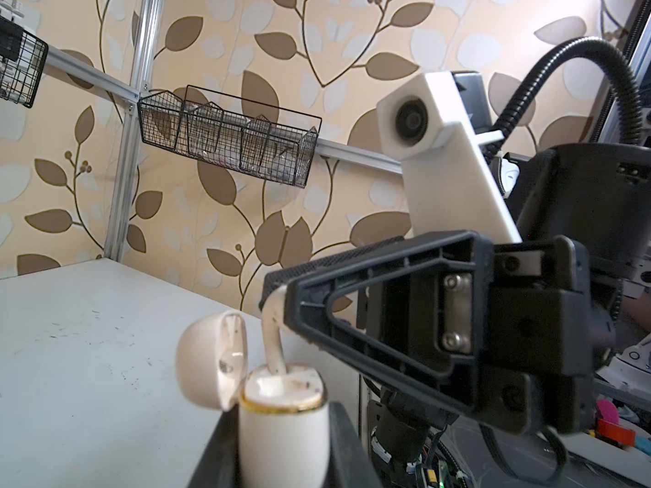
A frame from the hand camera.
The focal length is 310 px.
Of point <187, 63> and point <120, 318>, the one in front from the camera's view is point <120, 318>.
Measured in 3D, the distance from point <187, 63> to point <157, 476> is 81.5 cm.
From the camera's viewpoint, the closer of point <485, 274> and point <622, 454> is point <485, 274>.
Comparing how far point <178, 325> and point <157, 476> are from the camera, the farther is point <178, 325>.
